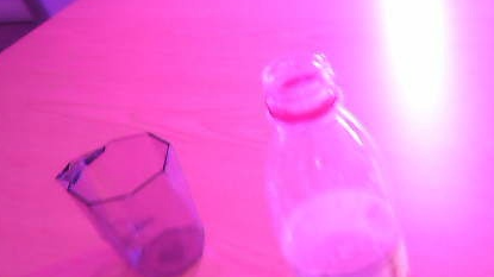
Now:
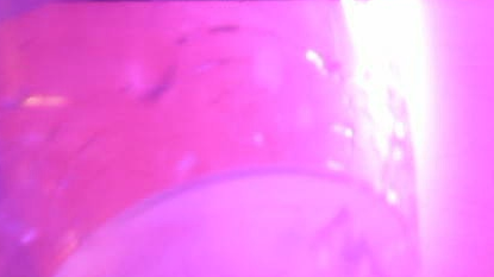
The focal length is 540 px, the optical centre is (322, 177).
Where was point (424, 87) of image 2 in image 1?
[430, 64]
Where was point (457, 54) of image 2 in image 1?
[457, 29]
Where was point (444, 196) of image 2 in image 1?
[439, 157]
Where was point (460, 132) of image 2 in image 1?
[453, 105]
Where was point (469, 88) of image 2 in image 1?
[463, 64]
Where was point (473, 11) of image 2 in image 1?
out of view
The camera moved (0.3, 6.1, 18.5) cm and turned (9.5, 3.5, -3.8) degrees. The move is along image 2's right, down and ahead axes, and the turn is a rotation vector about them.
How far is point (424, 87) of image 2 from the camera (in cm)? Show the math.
Match in image 1: (430, 64)
Lens distortion: small
With the camera's turn undone = (430, 64) rotated by (-9.5, -3.5, 3.8) degrees = (398, 162)
Shift in y = 162 - 87 = 75 px
Pixels from centre = 162 - 177 = -15 px
Depth = (focal length * move down - pixels from centre * move ahead) / shift = (540 * 6.1 - (-15) * 18.5) / 75 = (3294 - (-277.5)) / 75 = 3571.5 / 75 = 47.6 cm
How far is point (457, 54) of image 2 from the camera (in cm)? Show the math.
Match in image 1: (457, 29)
Lens distortion: small
With the camera's turn undone = (457, 29) rotated by (-9.5, -3.5, 3.8) degrees = (425, 131)
Shift in y = 131 - 54 = 77 px
Pixels from centre = 131 - 177 = -46 px
Depth = (focal length * move down - pixels from centre * move ahead) / shift = (540 * 6.1 - (-46) * 18.5) / 77 = (3294 - (-851)) / 77 = 4145 / 77 = 53.8 cm
